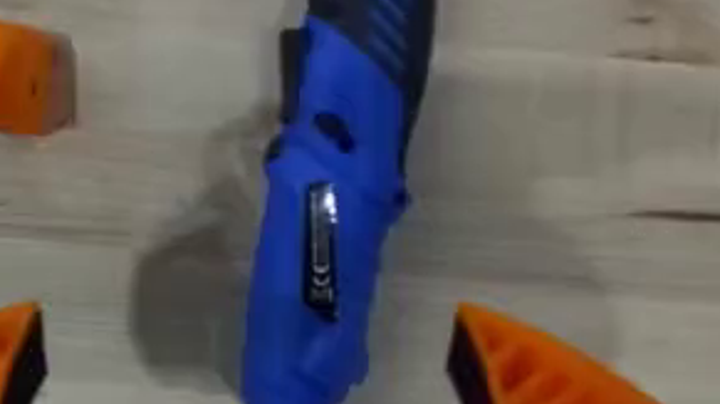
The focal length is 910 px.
Operator: Camera-to-blue screwdriver seen at (335, 187) range? A rough figure will do. Use a full sentence.
Robot: In camera coordinates, the blue screwdriver seen at (335, 187) has a depth of 328 millimeters.
Operator: Taking depth into account, what's the distance between the blue screwdriver seen at (335, 187) and the surface at (602, 340)? A rough figure will do. Use a full sentence.
Robot: The segment joining the blue screwdriver seen at (335, 187) and the surface at (602, 340) has a length of 137 millimeters.
Operator: What is the distance between the camera and the surface at (602, 340)? A rough figure will do. Use a full sentence.
Robot: The estimated depth of the surface at (602, 340) from the camera is 386 millimeters.
Operator: Estimate the true distance between the surface at (102, 373) and the surface at (545, 18). A rough figure will do. Use a full sentence.
Robot: Going straight from the surface at (102, 373) to the surface at (545, 18) covers 228 millimeters.
Operator: What's the z-distance of the surface at (439, 30) from the camera? A rough figure will do. Use a full sentence.
Robot: The camera is separated from the surface at (439, 30) by 373 millimeters.
Operator: Work out how far the surface at (102, 373) is from the camera's viewpoint. A rough figure will do. Use a full sentence.
Robot: The picture puts the surface at (102, 373) at a depth of 362 millimeters.
